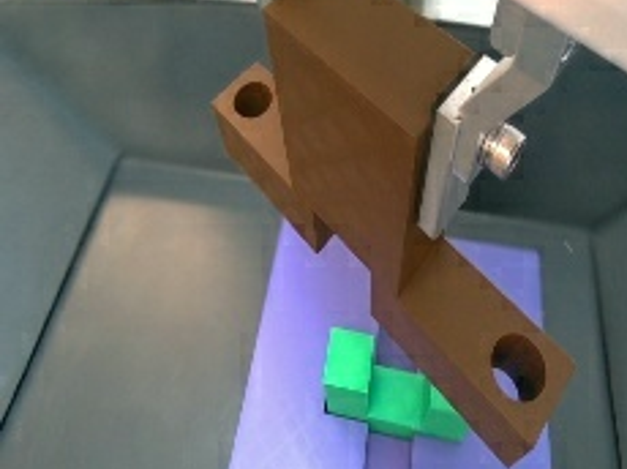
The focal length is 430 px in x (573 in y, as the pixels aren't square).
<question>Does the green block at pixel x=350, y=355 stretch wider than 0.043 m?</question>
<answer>No</answer>
